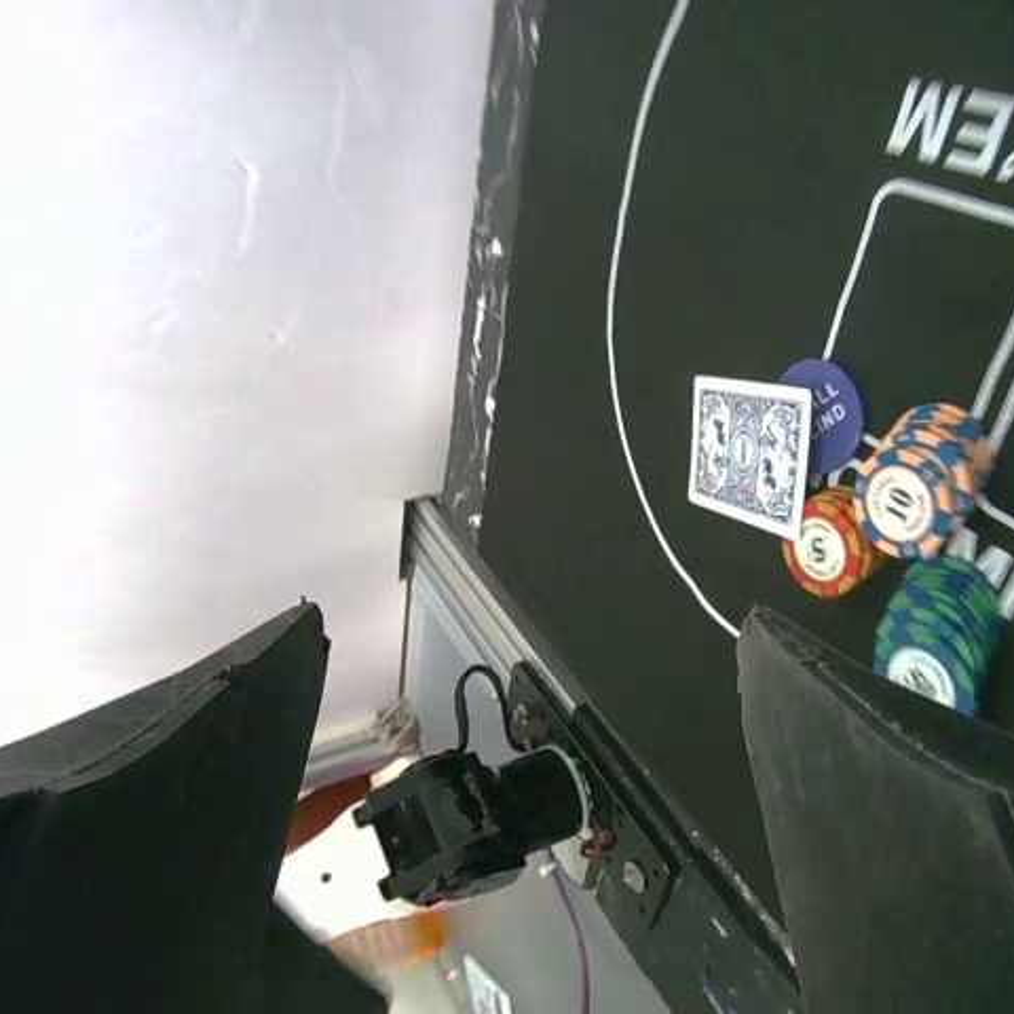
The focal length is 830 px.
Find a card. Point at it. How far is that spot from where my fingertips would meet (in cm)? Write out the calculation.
Where the fingertips would meet: at (527, 625), depth ≈ 14.9 cm
Card: at (753, 427), depth ≈ 37.2 cm
Ahead = object depth − fingertip depth = 37.2 − 14.9 = 22.3 cm
Right of the fingertips ≈ 9.9 cm
Down from the fingertips ≈ -5.9 cm
Straight-line distance = √(ahead² + right² + down²) = √(22.3² + 9.9² + (-5.9)²) = 25.1 cm
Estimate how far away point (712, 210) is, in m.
0.381
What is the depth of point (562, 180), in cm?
47.9
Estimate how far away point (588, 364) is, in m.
0.489
